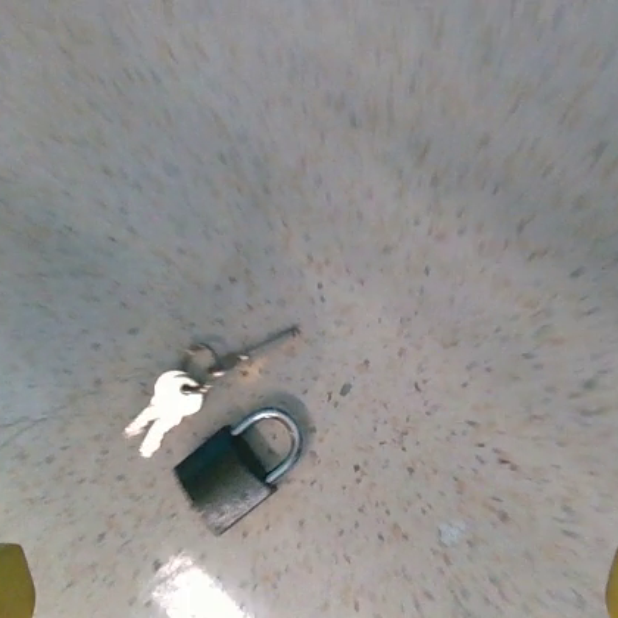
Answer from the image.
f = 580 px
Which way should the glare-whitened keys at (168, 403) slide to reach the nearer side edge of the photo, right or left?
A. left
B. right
A.
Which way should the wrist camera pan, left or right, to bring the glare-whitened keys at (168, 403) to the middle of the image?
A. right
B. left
B.
